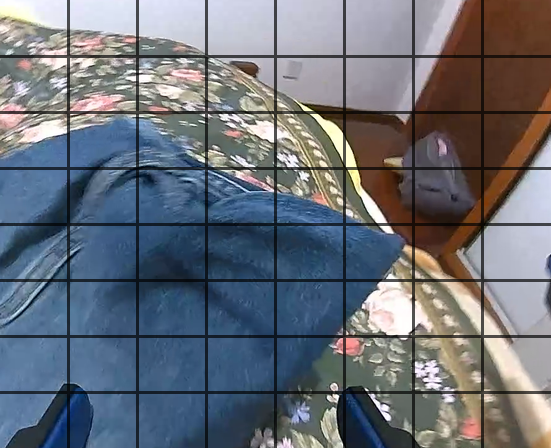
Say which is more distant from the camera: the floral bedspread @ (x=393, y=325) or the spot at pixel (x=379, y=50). spot at pixel (x=379, y=50)
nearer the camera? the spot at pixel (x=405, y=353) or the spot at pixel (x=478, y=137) spot at pixel (x=405, y=353)
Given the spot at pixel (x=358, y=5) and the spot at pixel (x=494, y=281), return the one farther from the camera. spot at pixel (x=358, y=5)
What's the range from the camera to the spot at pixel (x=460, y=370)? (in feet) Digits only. 0.9
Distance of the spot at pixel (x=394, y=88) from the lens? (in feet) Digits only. 7.0
